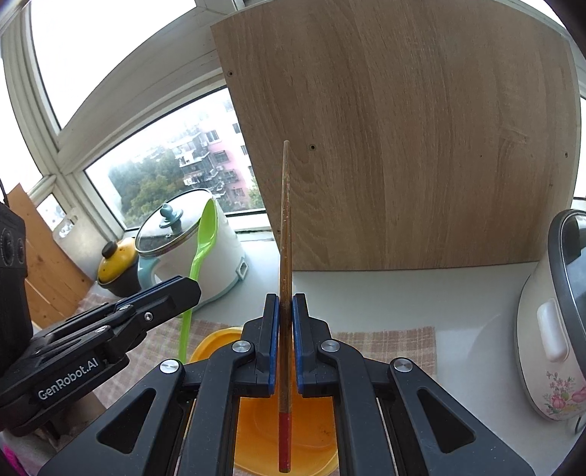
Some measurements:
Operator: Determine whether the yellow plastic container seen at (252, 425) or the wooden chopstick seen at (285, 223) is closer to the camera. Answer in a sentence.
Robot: The wooden chopstick is the nearer one.
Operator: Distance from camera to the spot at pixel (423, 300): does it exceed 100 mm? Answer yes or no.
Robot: yes
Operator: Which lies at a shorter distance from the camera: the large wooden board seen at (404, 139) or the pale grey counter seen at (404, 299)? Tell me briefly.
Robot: Closer: the large wooden board
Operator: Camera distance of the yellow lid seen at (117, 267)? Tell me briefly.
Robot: Looks like 422 mm.
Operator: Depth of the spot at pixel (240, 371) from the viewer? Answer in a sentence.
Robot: The camera is 69 mm from the spot at pixel (240, 371).
